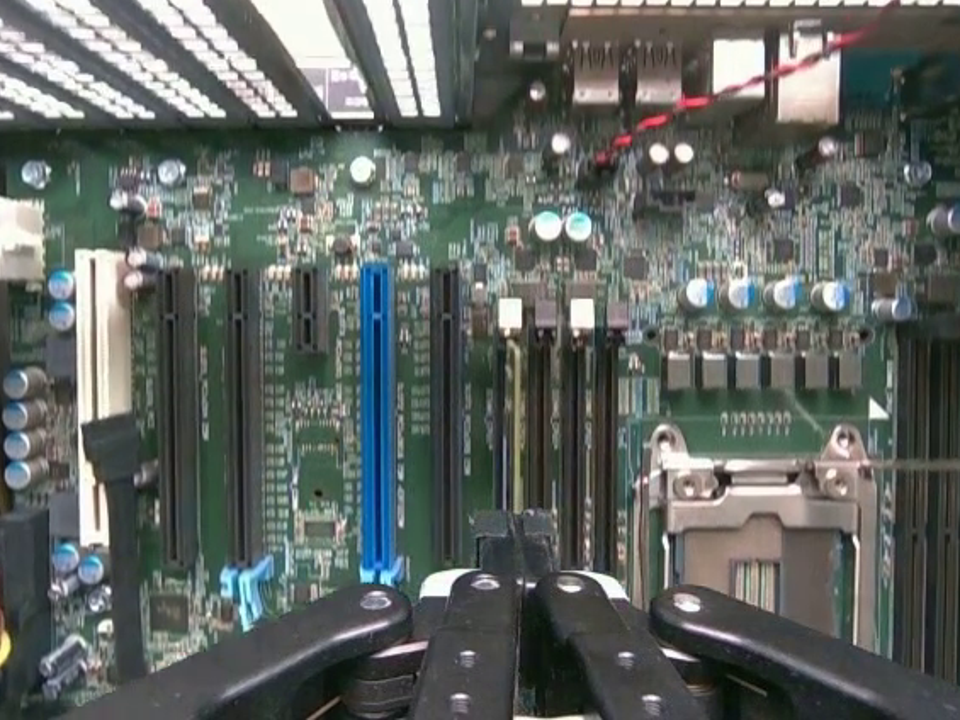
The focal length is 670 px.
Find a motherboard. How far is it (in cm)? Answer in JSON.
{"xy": [369, 338], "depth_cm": 19.7}
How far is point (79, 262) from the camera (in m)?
0.190
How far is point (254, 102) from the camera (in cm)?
17.9
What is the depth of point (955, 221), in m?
0.198
